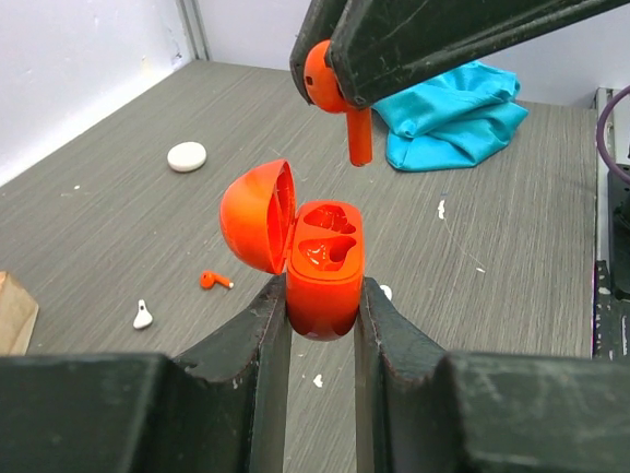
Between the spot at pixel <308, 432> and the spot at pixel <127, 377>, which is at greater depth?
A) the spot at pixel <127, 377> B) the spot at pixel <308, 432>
B
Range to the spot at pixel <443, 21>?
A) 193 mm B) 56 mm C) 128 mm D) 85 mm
D
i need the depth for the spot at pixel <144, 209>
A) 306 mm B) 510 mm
B
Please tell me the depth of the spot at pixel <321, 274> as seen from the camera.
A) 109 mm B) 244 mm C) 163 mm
A
